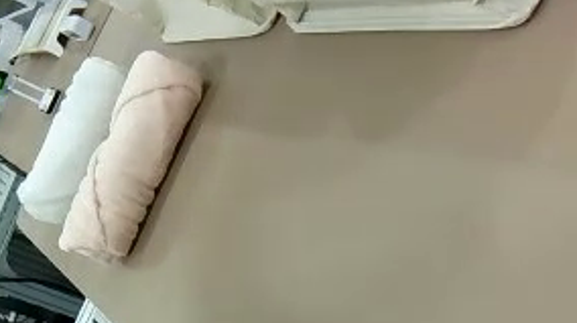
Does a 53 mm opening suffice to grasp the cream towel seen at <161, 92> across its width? no
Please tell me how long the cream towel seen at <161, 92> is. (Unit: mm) around 211 mm
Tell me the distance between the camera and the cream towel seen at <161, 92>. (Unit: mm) around 687 mm
